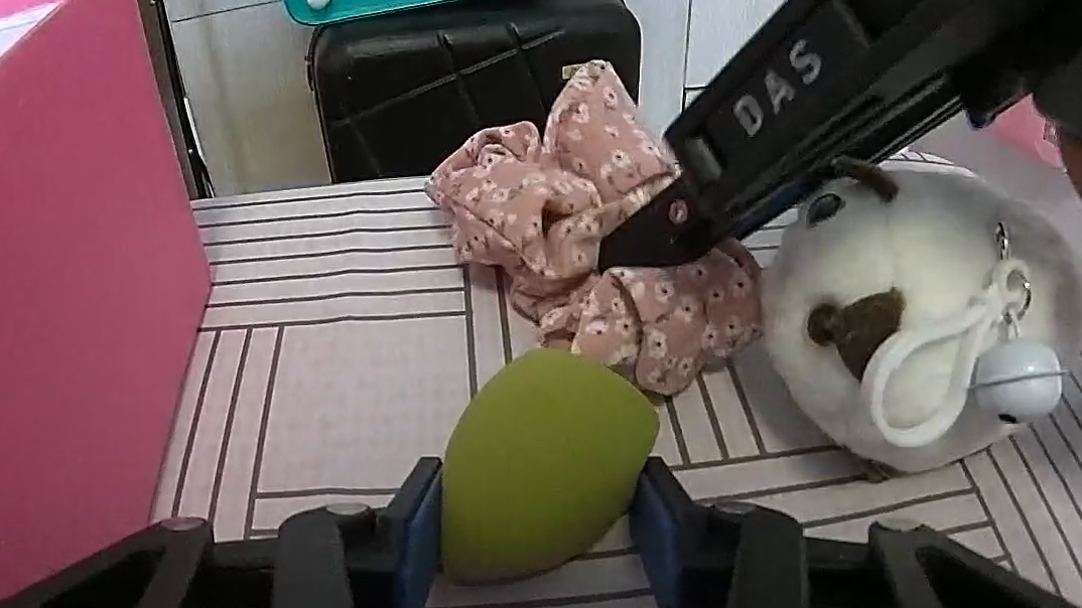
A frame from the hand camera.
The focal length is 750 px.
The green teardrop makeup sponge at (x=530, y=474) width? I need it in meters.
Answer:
0.038 meters
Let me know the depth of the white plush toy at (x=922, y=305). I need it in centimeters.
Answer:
13.8 centimeters
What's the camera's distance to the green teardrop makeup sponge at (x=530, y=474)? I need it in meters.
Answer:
0.141 meters
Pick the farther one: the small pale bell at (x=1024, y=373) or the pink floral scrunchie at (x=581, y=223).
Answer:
the pink floral scrunchie
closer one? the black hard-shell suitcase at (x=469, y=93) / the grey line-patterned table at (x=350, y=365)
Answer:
the grey line-patterned table
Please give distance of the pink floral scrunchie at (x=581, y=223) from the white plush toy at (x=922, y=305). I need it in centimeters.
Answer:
9.1 centimeters
